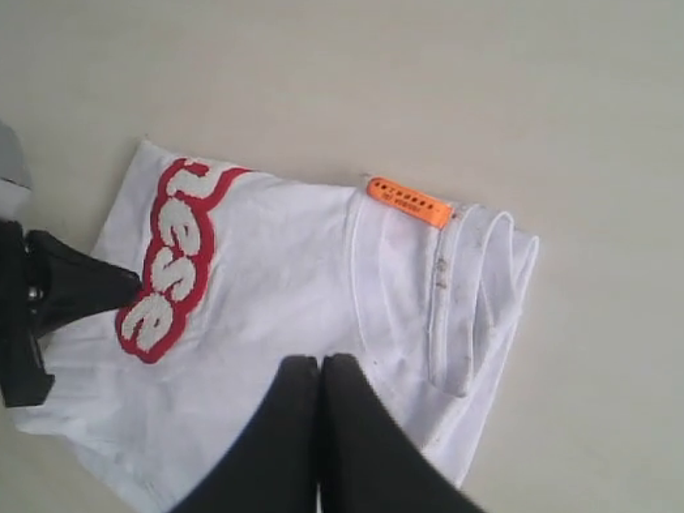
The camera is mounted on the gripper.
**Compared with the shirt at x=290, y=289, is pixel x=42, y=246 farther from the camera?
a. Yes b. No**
b

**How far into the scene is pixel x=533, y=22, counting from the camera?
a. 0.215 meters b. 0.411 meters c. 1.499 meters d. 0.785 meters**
b

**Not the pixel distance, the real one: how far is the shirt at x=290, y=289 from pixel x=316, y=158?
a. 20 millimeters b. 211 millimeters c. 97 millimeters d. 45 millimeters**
c

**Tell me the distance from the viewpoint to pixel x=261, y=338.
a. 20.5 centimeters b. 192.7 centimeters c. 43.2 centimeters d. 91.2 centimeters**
c

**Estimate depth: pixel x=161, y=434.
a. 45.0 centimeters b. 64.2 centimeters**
a

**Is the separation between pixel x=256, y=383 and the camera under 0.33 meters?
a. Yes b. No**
b

